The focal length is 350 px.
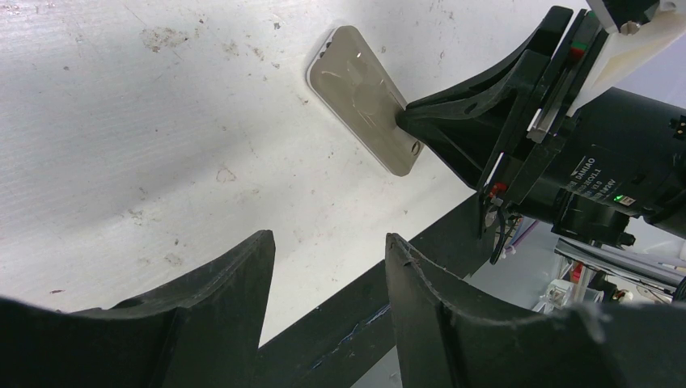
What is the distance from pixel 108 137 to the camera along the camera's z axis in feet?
0.558

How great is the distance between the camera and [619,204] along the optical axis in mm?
187

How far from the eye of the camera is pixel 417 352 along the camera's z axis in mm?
85

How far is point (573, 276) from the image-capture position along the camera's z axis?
124.4cm

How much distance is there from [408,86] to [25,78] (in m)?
0.251

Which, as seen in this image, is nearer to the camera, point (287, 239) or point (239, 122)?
point (239, 122)

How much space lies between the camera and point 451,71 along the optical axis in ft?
1.098

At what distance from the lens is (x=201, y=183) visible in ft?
0.681

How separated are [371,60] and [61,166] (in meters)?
0.189

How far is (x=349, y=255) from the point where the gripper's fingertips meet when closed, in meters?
0.172

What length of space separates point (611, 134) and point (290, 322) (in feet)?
0.827

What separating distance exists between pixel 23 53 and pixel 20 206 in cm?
6.6

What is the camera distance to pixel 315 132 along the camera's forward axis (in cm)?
25.1

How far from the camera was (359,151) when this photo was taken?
28.5 centimetres

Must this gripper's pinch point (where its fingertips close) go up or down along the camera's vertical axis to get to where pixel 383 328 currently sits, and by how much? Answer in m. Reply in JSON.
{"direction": "down", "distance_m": 0.127}

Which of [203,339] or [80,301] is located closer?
[203,339]

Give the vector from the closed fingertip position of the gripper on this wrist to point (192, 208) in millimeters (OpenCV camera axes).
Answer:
(-83, -11, 59)

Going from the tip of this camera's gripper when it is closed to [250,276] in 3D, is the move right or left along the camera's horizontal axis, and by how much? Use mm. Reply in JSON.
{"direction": "left", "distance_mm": 24}

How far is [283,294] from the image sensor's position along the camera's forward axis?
0.909 feet

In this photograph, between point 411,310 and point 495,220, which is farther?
point 495,220

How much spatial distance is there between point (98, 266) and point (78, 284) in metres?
0.013

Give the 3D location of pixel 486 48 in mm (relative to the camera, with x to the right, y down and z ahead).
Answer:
(151, -155, 361)

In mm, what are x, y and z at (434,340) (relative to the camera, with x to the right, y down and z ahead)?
(19, 28, 69)

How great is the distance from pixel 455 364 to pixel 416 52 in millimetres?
284

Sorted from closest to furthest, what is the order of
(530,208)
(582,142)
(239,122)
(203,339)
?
1. (203,339)
2. (582,142)
3. (239,122)
4. (530,208)

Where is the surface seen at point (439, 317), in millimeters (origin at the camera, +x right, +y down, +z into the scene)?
(19, 22, 66)

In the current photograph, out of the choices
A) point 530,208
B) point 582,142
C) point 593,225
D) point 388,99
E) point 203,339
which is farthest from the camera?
point 530,208
